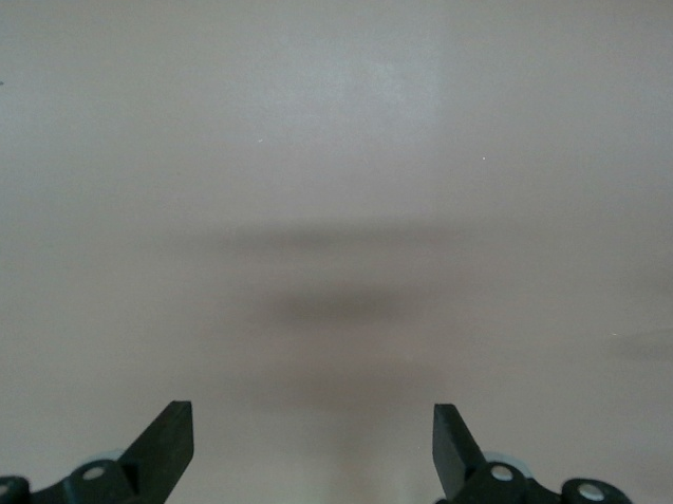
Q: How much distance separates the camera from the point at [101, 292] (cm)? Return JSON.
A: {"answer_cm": 55.6}
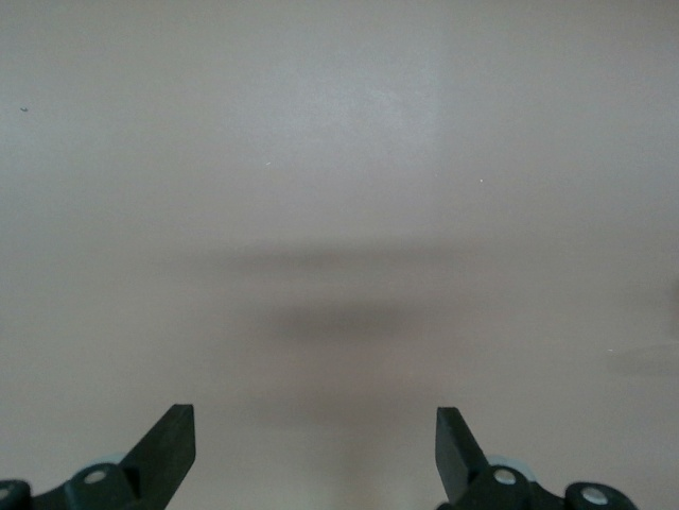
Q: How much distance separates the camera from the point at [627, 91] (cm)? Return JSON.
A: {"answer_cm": 51.4}
